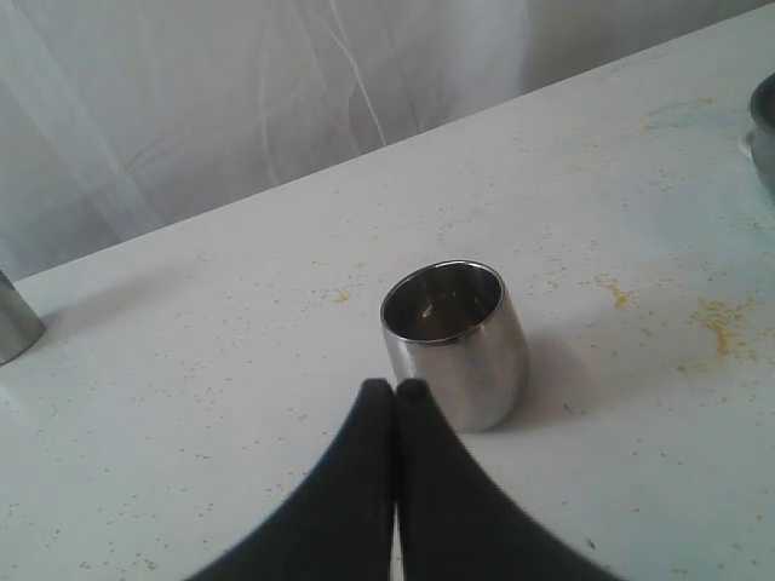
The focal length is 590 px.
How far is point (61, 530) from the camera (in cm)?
36.2
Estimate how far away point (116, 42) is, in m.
0.696
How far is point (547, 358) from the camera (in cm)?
35.4
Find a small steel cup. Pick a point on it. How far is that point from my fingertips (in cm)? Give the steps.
Where the fingertips would meet: pixel (393, 422), depth ≈ 12.0 cm
Small steel cup: pixel (458, 344), depth ≈ 28.6 cm
Forward = object depth - fingertip depth = 28.6 - 12.0 = 16.6 cm
Right of the fingertips ≈ 3.3 cm
Down from the fingertips ≈ 0.7 cm
Distance = sqrt(forward^2 + right^2 + down^2) = sqrt(16.6^2 + 3.3^2 + 0.7^2) = 16.9 cm
